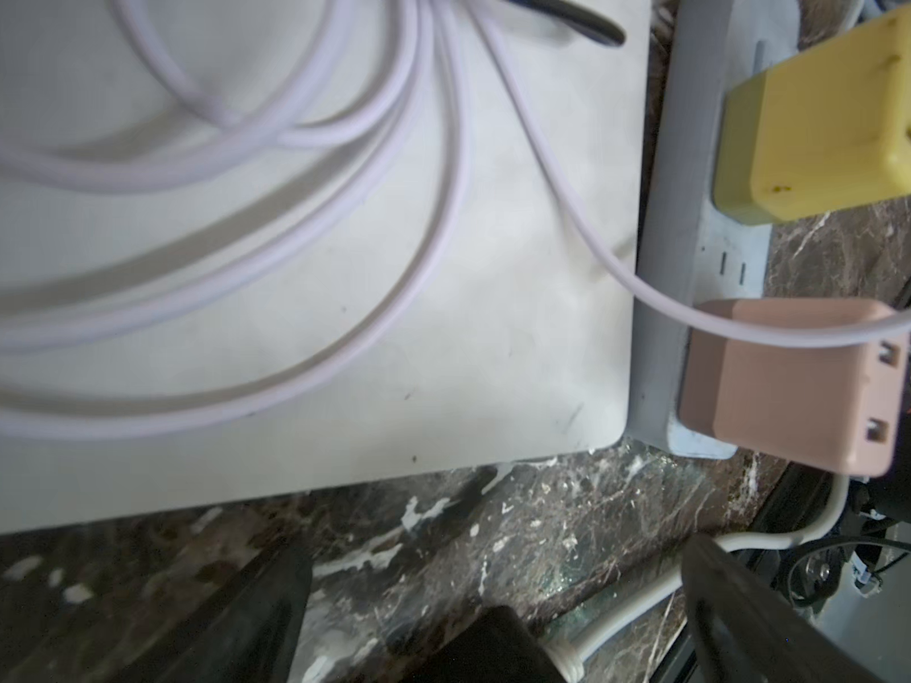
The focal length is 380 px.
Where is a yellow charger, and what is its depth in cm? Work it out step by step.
Position in the image: (831, 119)
Edge pixels: (808, 50), (842, 208)
Size in the image = sqrt((842 - 808)**2 + (208 - 50)**2) = 162 px
Physical size ~ 4.4 cm
Distance = focal length * physical size / size in the image = 380 * 4.4 / 162 = 10.3 cm
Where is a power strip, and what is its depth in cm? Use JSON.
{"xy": [702, 254], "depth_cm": 13.1}
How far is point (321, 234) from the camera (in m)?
0.086
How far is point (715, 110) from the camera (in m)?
0.132
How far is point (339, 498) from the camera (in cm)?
10.3
